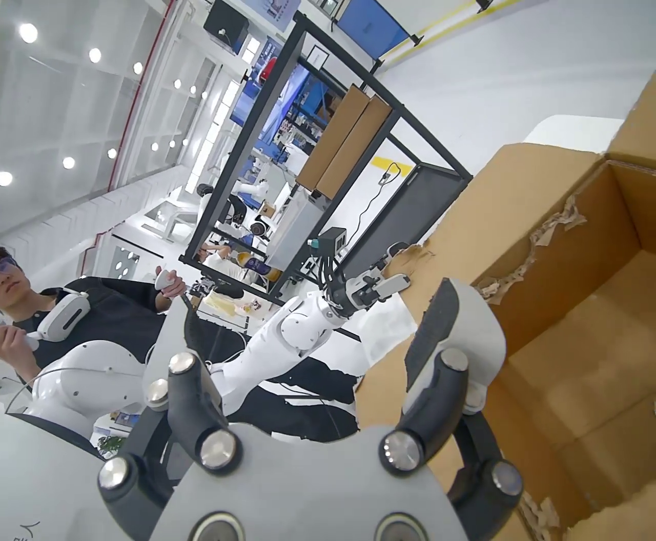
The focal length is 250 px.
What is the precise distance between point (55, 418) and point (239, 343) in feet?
2.042

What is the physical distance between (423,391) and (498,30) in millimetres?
2624

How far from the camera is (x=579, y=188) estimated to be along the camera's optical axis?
8.13 inches

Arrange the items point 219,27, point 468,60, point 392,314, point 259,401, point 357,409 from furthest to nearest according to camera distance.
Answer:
point 219,27 → point 468,60 → point 259,401 → point 392,314 → point 357,409

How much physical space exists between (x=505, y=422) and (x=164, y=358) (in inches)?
11.64

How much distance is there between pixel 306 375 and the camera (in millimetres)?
1053

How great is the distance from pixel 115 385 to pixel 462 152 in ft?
5.720

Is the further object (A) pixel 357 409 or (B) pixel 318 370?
(B) pixel 318 370

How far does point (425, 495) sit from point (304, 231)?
80.2 cm

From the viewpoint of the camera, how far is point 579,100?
36.31 inches

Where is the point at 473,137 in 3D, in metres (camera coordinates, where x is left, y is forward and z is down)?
(-0.867, 1.364, -0.764)

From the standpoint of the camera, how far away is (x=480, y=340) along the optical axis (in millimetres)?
76

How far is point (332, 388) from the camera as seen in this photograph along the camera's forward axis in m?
1.099

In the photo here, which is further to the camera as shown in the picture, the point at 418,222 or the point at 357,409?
the point at 418,222

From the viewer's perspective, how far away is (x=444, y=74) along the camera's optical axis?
193.5 cm

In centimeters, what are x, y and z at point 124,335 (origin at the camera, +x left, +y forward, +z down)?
(57.5, 70.8, 18.8)

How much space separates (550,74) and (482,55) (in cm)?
76.9

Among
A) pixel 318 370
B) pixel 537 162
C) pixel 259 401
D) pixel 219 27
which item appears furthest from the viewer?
pixel 219 27

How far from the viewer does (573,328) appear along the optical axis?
0.278 m

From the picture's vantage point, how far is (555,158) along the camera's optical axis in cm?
22.0

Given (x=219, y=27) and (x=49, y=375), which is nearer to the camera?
(x=49, y=375)

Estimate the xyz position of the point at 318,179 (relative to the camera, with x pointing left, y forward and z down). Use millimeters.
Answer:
(14, 757, -277)

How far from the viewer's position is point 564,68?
1037mm
